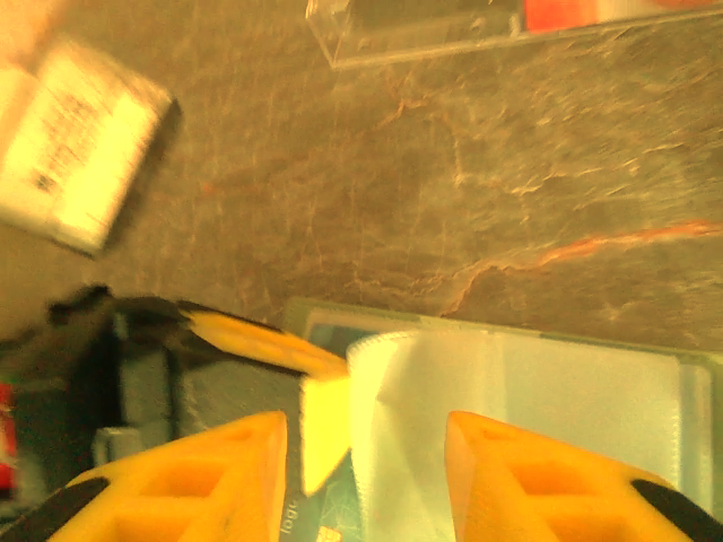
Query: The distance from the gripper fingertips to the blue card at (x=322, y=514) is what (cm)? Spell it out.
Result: Eight centimetres.
